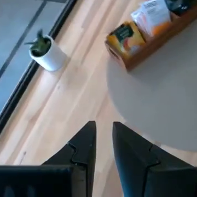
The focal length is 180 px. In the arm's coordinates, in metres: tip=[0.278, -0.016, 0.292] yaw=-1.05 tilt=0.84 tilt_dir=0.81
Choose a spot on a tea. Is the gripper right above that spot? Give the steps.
Tea: at (152, 13)
Going straight down, the gripper lands at: (139, 167)
Error right in the image ≈ 0.071 m
Error up in the image ≈ 0.314 m
Image right, in the arm's axes = (cos(yaw), sin(yaw)) = (cos(-1.05), sin(-1.05)) = (0.498, -0.867)
Image up, in the arm's axes = (-sin(yaw), cos(yaw)) = (0.867, 0.498)
Move = error right × image right + error up × image up = 0.071 × (0.498, -0.867) + 0.314 × (0.867, 0.498) = (0.308, 0.095) m
Target = tip + move = (0.278, -0.016) + (0.308, 0.095) = (0.586, 0.079) m
Distance to move = √(0.308² + 0.095²) = 0.322 m
Lined up (within 0.02 m)? 0.322 ≥ 0.02, so no
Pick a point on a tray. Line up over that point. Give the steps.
Tray: at (167, 30)
Going straight down, the gripper lands at: (139, 167)
Error right in the image ≈ 0.101 m
Error up in the image ≈ 0.294 m
Image right, in the arm's axes = (cos(yaw), sin(yaw)) = (cos(-1.05), sin(-1.05)) = (0.498, -0.867)
Image up, in the arm's axes = (-sin(yaw), cos(yaw)) = (0.867, 0.498)
Move = error right × image right + error up × image up = 0.101 × (0.498, -0.867) + 0.294 × (0.867, 0.498) = (0.305, 0.059) m
Target = tip + move = (0.278, -0.016) + (0.305, 0.059) = (0.583, 0.043) m
Distance to move = √(0.305² + 0.059²) = 0.311 m
Already lined up (within 0.02 m)? 0.311 ≥ 0.02, so no
